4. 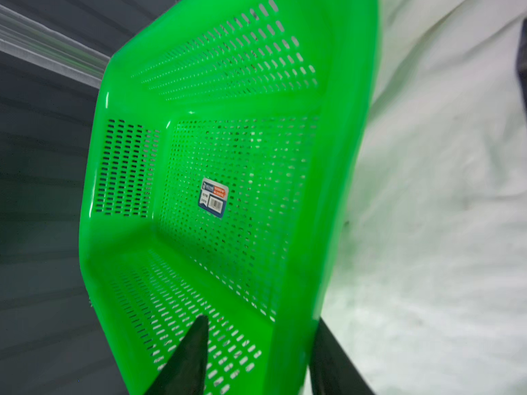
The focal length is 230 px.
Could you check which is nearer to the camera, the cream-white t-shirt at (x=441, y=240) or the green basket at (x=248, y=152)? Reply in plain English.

Should be the cream-white t-shirt.

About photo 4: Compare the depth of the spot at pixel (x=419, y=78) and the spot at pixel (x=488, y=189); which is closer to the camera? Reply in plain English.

That would be the spot at pixel (x=488, y=189).

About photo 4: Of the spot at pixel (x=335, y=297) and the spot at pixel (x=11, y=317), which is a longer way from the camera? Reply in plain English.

Farther: the spot at pixel (x=11, y=317)

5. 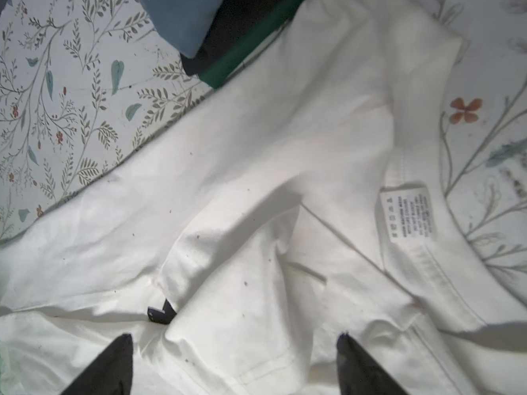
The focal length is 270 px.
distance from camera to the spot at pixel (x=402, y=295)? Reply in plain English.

I'd say 172 millimeters.

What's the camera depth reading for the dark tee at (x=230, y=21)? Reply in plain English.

Its depth is about 164 millimeters.

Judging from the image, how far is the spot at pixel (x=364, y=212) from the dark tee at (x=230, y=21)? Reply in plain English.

They're about 139 millimeters apart.

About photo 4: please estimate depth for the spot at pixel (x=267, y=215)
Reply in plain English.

The camera is 187 millimeters from the spot at pixel (x=267, y=215).

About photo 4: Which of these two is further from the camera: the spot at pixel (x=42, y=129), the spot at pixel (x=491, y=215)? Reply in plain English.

The spot at pixel (x=42, y=129) is further away.

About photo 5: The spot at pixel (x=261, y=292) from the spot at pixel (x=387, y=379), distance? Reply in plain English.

Roughly 102 millimeters in a straight line.

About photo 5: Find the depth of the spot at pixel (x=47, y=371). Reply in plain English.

Estimated at 347 millimeters.

